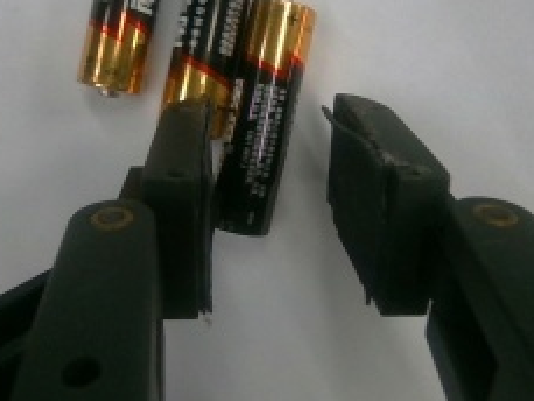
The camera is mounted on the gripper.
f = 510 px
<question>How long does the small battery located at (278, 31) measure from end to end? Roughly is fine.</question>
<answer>About 5 centimeters.</answer>
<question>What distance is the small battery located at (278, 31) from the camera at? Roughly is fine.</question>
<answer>The small battery located at (278, 31) sits about 11 centimeters away.</answer>
